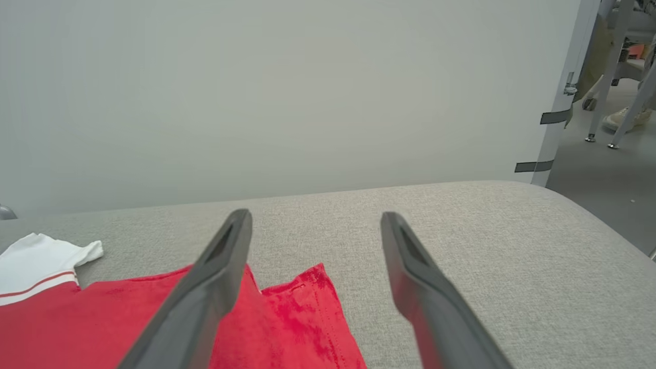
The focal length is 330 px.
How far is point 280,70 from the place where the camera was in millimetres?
545

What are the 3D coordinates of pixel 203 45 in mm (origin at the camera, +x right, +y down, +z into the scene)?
(-207, -230, 525)

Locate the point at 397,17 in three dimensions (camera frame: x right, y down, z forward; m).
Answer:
(0.104, -0.254, 0.504)

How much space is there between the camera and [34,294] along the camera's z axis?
277 millimetres

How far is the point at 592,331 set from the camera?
0.24m

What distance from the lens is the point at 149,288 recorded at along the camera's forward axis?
0.912ft

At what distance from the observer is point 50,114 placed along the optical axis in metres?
0.59

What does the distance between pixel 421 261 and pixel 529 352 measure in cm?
20.5

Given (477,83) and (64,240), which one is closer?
(64,240)

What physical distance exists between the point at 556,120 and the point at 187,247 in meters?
0.62

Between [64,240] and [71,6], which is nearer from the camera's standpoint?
[64,240]

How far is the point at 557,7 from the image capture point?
494 mm

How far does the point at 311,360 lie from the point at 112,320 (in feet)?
0.55

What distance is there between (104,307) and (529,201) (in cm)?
46.6

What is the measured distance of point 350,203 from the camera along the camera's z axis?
412 millimetres

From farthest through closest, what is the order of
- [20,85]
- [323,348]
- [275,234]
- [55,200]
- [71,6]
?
1. [55,200]
2. [20,85]
3. [71,6]
4. [275,234]
5. [323,348]

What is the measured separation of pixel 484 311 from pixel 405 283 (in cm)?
21.7

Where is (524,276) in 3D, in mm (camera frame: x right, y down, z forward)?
(169, 80, 290)

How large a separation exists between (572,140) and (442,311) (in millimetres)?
1737

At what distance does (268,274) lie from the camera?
0.30 metres

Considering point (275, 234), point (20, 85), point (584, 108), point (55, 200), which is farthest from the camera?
point (584, 108)

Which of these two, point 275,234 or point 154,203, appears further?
point 154,203

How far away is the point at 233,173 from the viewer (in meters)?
0.65
